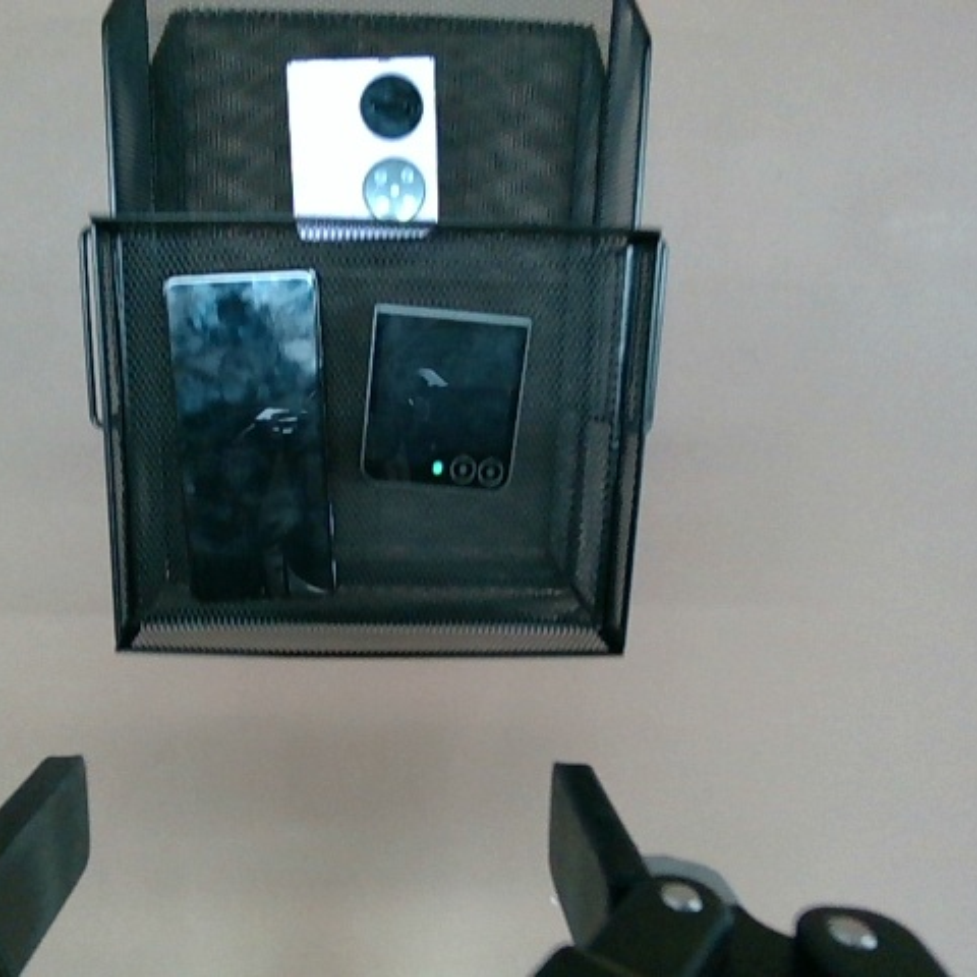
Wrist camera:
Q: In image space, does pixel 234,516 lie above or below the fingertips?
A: above
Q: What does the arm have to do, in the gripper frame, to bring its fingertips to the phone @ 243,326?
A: 5.0cm to the left / 11.2cm up / 21.9cm forward
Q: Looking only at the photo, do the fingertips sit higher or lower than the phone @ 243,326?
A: lower
